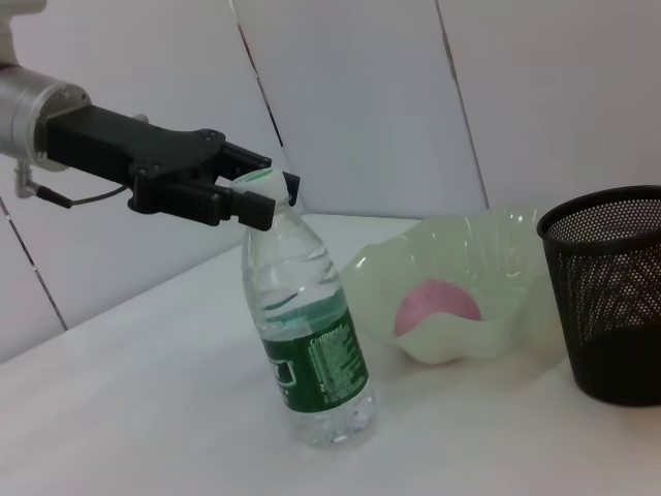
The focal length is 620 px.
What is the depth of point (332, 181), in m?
0.94
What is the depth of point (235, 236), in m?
1.00
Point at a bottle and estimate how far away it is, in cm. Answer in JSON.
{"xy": [294, 293], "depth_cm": 37.7}
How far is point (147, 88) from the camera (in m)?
0.89
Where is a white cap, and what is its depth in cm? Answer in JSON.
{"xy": [266, 183], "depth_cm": 36.8}
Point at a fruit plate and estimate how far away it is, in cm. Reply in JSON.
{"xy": [490, 253], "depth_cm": 57.4}
